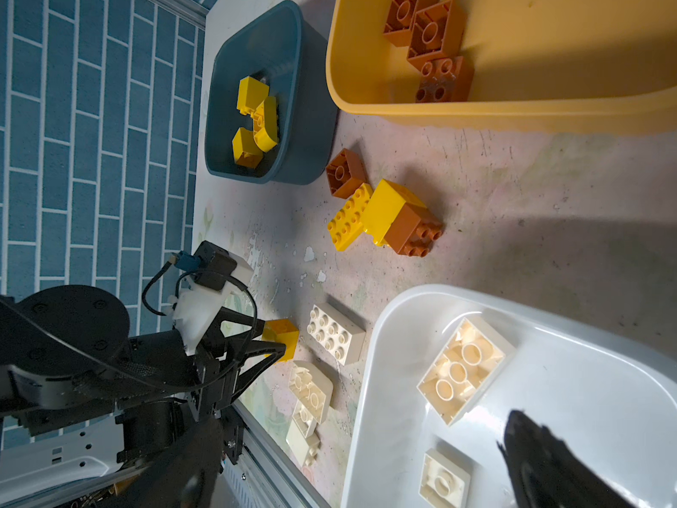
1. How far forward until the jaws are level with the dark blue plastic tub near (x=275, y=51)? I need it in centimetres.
38.5 cm.
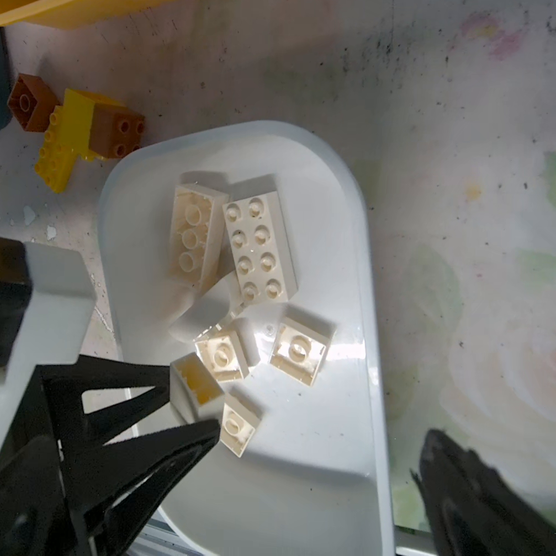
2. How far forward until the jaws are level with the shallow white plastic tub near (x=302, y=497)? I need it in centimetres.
9.4 cm.
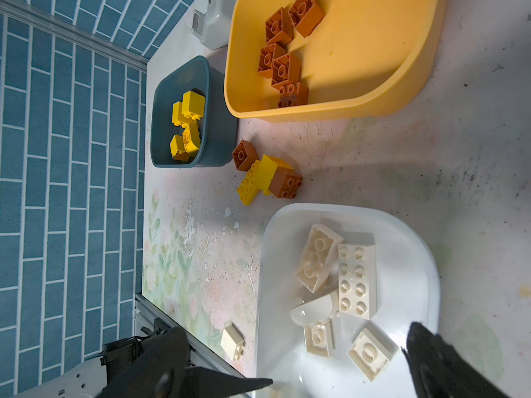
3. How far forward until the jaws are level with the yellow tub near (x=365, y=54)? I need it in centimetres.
21.8 cm.
